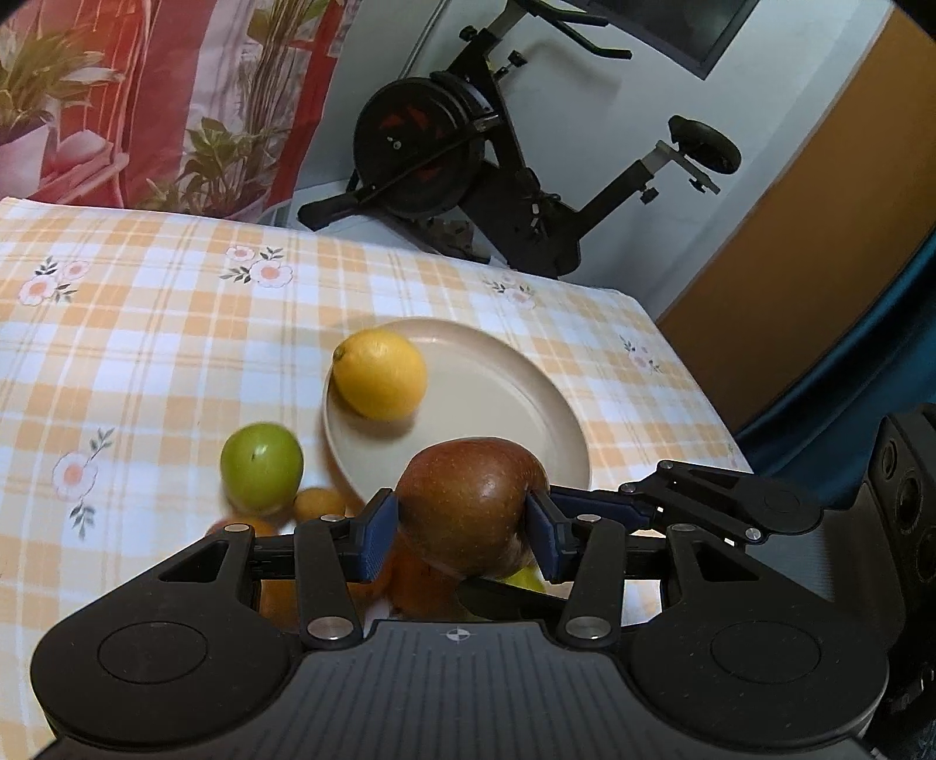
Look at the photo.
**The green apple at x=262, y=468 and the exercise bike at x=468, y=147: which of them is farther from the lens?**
the exercise bike

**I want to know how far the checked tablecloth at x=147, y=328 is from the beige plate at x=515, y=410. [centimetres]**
29.0 cm

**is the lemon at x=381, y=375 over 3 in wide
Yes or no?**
no

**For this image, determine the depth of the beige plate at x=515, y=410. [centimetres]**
34.8 cm

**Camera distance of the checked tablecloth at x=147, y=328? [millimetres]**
251 mm

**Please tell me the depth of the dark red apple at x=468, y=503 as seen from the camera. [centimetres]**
14.2 cm

